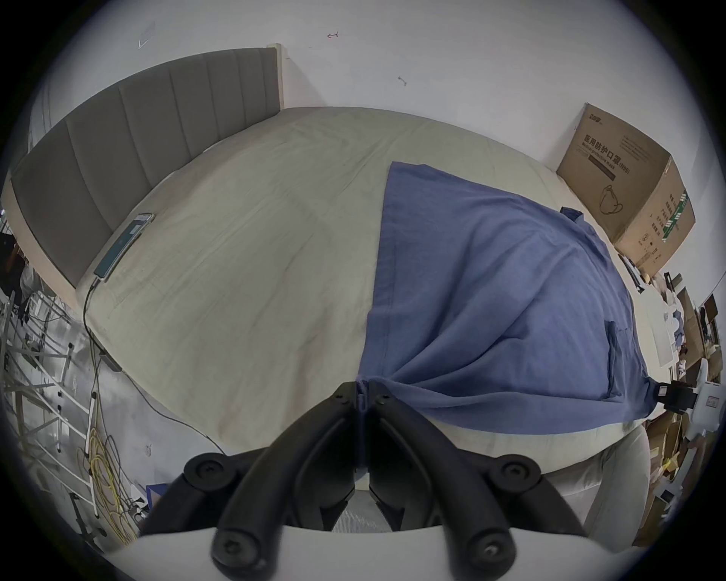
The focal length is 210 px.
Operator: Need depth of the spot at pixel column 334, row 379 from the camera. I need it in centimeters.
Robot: 15.7 cm, roughly.
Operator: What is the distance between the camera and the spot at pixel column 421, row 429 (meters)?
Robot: Close to 0.064 m.
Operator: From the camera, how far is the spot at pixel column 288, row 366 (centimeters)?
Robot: That's 16.0 cm.
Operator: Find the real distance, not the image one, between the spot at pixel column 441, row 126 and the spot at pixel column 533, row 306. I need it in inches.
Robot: Roughly 33.5 in in a straight line.
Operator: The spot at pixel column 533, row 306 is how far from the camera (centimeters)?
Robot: 19.0 cm, roughly.
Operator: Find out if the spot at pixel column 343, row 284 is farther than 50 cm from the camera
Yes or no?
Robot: No
